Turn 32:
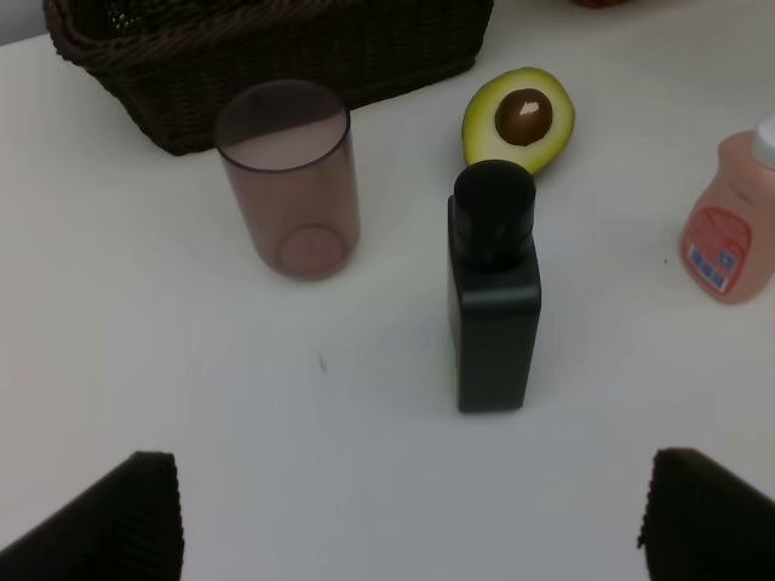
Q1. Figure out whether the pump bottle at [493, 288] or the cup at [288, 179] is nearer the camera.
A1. pump bottle

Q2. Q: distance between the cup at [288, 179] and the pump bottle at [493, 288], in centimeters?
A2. 11.6

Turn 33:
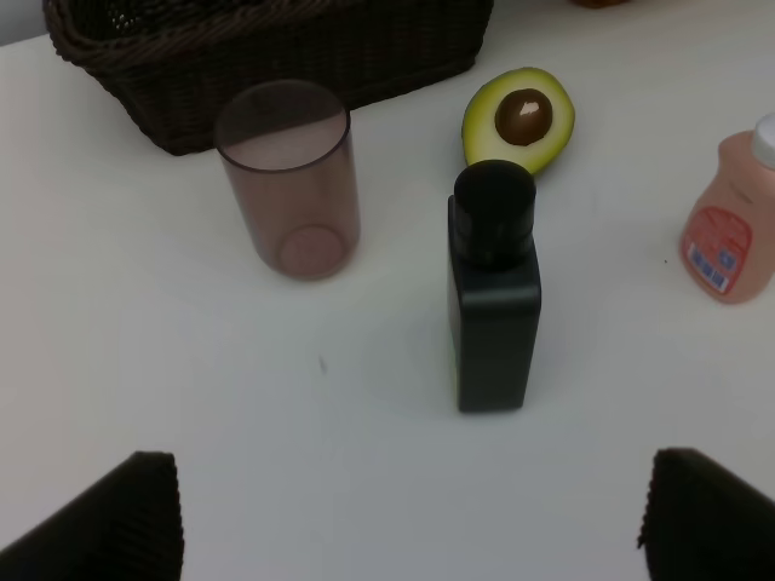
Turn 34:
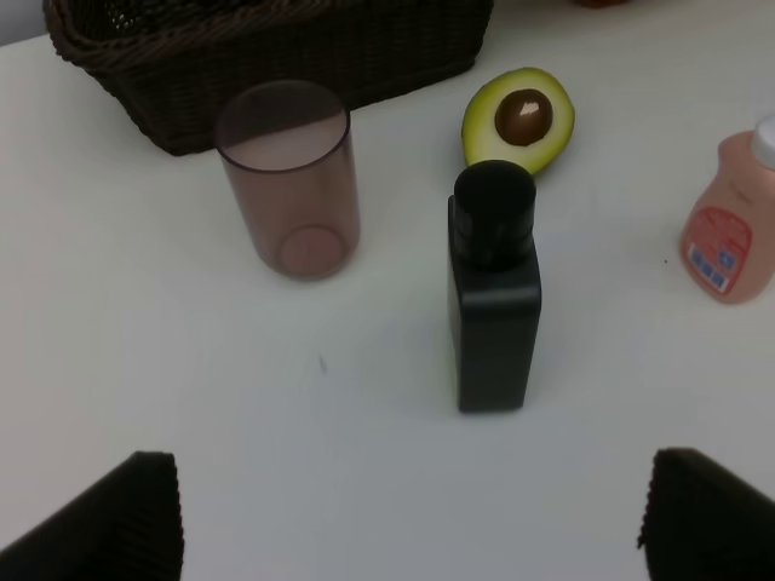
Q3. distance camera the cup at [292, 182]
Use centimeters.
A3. 34.8

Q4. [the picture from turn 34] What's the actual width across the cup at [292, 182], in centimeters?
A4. 6.4

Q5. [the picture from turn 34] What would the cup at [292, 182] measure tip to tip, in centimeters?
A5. 11.1

